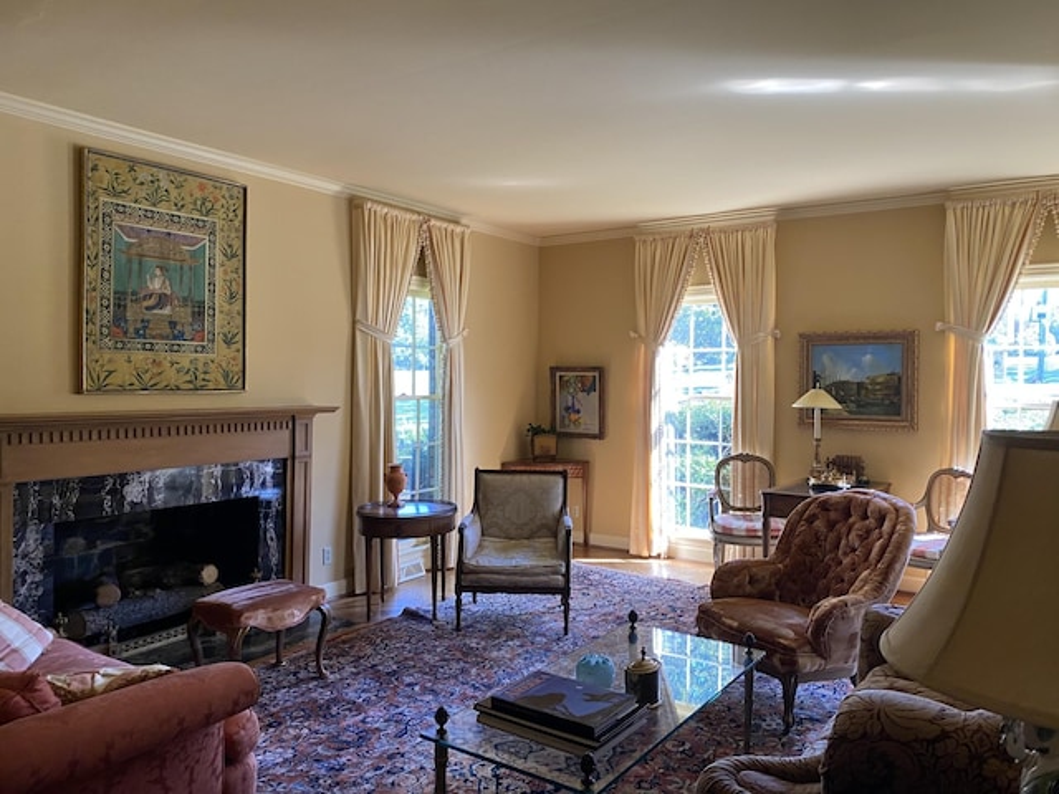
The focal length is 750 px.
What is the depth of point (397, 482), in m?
4.91
